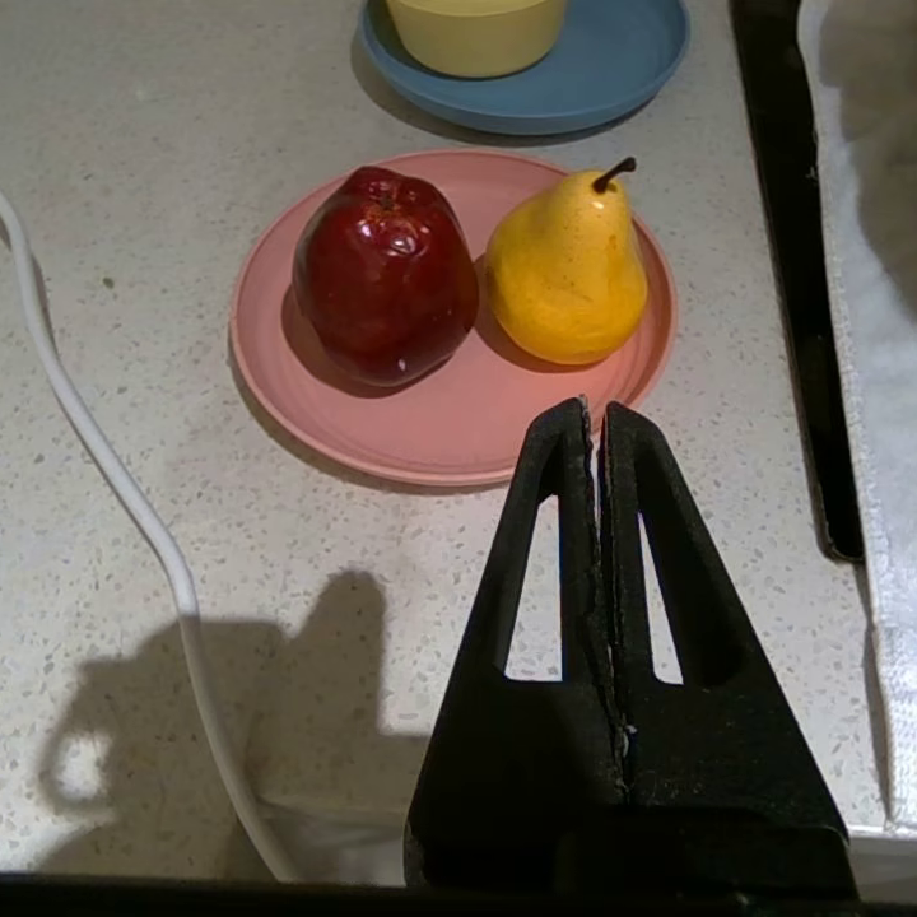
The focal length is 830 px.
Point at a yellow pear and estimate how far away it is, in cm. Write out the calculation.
Pixel: (567, 278)
Endpoints: (557, 184), (575, 364)
Size in the image = sqrt((575 - 557)^2 + (364 - 184)^2) = 181 px
Real size: about 7.7 cm
Depth = focal length * real size / size in the image = 830 * 7.7 / 181 = 35.3 cm
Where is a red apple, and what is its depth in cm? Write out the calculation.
Pixel: (385, 282)
Endpoints: (334, 192), (440, 362)
Size in the image = sqrt((440 - 334)^2 + (362 - 192)^2) = 200 px
Real size: about 7.9 cm
Depth = focal length * real size / size in the image = 830 * 7.9 / 200 = 32.8 cm
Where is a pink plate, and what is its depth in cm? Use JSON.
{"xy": [431, 434], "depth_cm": 35.8}
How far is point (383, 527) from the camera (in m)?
0.339
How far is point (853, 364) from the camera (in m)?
0.372
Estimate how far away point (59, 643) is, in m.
0.314
